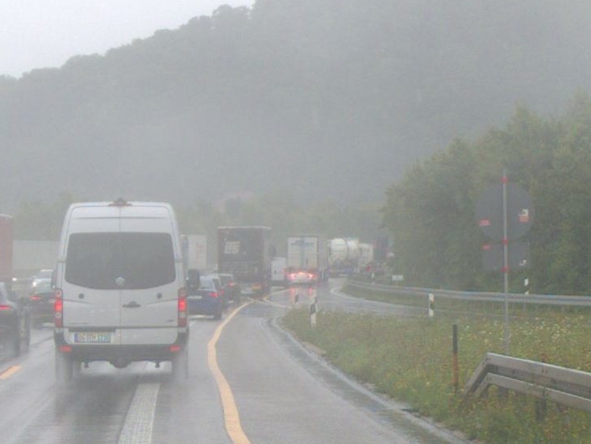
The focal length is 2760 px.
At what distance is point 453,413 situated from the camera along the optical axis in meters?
31.3

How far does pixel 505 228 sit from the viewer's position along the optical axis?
35.0 metres

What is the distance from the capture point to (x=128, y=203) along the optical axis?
129 ft

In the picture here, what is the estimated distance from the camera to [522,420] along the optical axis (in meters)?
25.0

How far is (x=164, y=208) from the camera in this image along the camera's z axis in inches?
1551

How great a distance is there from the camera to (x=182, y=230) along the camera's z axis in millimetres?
39388

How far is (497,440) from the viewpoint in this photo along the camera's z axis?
2658 cm

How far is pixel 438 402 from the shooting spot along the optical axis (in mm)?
31803

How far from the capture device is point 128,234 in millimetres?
39586

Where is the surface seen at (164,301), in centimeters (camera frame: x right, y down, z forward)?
(-186, 112, 3925)

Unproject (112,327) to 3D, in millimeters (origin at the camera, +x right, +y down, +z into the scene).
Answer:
(-2603, 1488, 39171)

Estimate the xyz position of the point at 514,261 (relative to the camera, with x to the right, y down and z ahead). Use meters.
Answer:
(2.75, 0.50, 35.02)
